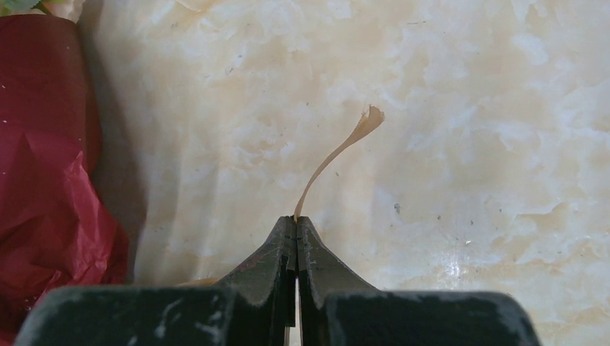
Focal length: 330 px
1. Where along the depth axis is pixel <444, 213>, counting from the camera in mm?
202 mm
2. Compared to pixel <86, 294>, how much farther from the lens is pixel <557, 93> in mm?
169 mm
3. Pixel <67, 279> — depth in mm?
183 mm
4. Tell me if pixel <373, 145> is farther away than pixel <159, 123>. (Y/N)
N
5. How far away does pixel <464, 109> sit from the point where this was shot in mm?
211 mm
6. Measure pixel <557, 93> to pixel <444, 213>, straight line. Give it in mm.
103 mm
